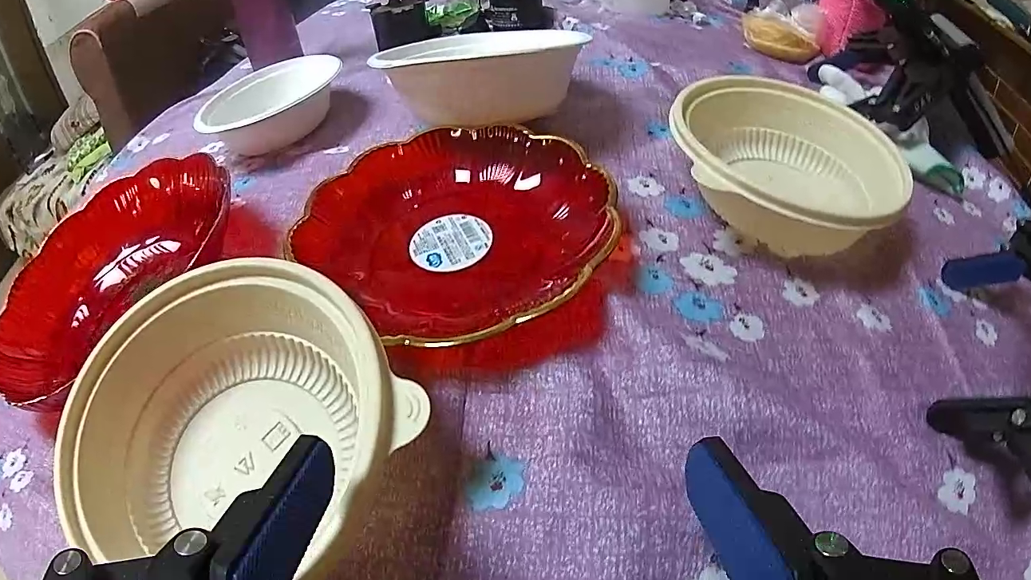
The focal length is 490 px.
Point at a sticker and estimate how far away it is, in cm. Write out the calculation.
Location: (453, 233)
Edges: (409, 251), (493, 234)
Size in the image = √((493 - 409)² + (251 - 234)²) = 86 px
True size ≈ 4.4 cm
Distance from the camera = focal length · true size / size in the image = 490 · 4.4 / 86 = 25.1 cm
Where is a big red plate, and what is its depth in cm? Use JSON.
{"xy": [110, 265], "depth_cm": 27.1}
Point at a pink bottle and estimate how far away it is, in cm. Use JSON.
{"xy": [843, 9], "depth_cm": 35.2}
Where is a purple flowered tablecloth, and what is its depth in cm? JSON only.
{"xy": [677, 392], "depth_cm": 18.2}
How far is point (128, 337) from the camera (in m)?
0.166
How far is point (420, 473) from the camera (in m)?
0.170
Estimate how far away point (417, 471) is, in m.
0.171
